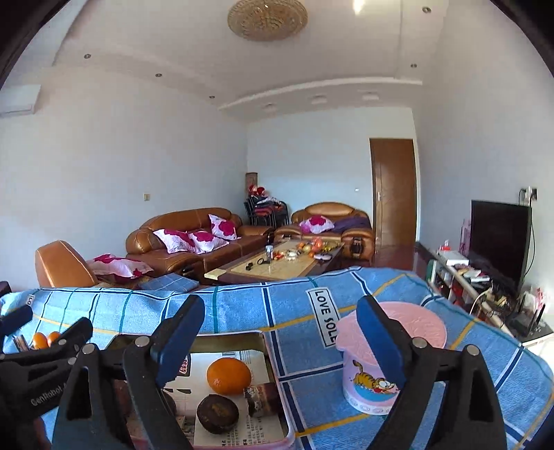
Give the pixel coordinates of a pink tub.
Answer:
(359, 376)

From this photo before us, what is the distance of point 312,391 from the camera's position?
0.600ft

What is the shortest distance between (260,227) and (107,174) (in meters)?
2.471

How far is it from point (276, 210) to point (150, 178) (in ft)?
7.456

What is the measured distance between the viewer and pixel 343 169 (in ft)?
12.535

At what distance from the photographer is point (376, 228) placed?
379.4 centimetres

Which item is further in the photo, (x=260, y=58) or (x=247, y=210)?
(x=247, y=210)

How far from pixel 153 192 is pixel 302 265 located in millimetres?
2178

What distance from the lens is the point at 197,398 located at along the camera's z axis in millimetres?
165

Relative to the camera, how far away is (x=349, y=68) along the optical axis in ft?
7.415

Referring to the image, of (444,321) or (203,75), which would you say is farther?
(203,75)

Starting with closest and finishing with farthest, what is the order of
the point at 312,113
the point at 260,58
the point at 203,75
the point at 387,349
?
the point at 387,349 → the point at 260,58 → the point at 203,75 → the point at 312,113

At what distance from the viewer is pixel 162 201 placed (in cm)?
257.4

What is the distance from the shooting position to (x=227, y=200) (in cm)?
388.4

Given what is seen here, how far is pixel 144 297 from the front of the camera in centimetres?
28.6

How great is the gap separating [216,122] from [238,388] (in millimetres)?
4162

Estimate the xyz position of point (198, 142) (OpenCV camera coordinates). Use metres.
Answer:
(-1.342, -1.595, 3.106)

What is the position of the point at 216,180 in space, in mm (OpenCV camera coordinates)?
(-1121, -1028, 3577)
